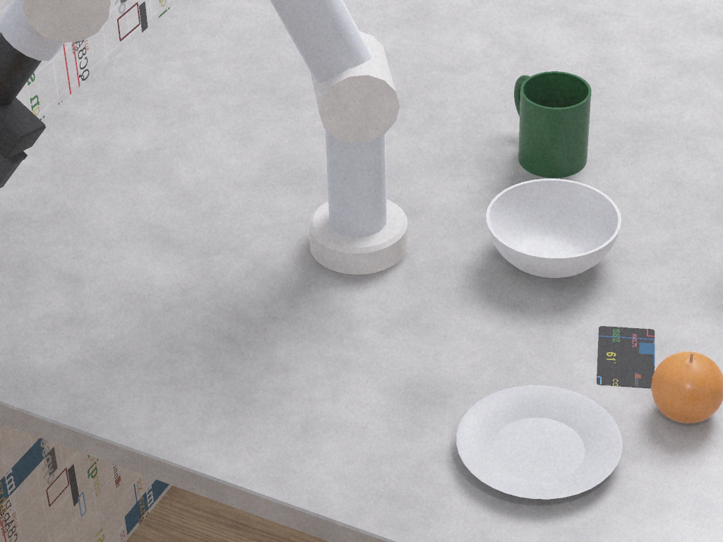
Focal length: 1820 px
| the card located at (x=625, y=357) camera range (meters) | 1.74 |
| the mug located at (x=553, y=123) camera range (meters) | 1.93 |
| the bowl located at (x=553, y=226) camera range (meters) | 1.89 |
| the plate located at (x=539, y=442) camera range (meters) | 1.64 |
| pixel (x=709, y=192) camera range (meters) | 1.95 |
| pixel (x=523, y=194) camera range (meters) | 1.88 |
